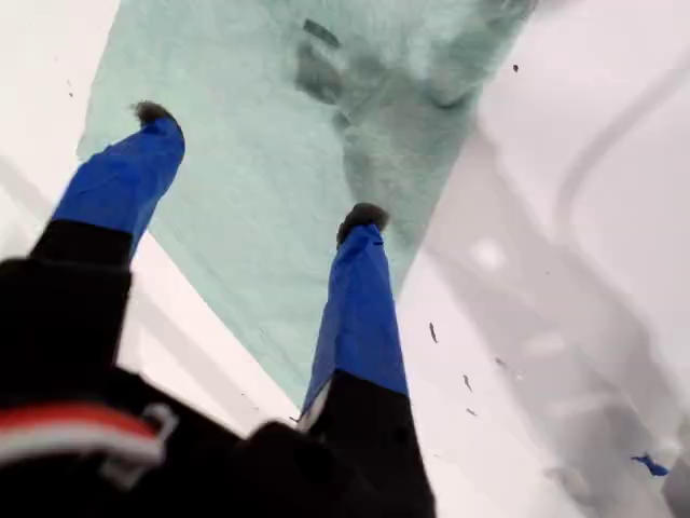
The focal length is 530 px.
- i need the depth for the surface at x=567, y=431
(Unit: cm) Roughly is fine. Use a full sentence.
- The surface at x=567, y=431 appears at a camera distance of 25 centimetres.
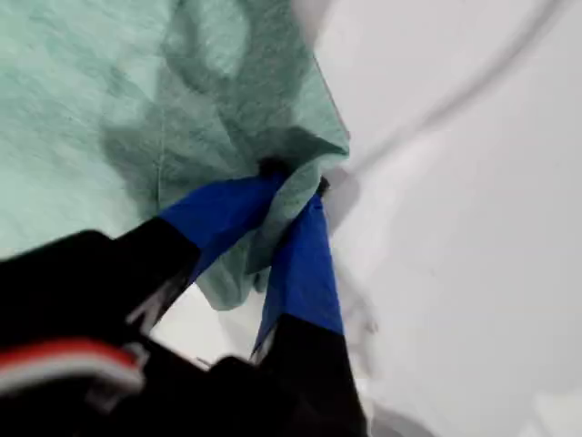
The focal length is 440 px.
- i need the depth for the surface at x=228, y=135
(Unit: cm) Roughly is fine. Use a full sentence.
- The surface at x=228, y=135 appears at a camera distance of 14 centimetres.
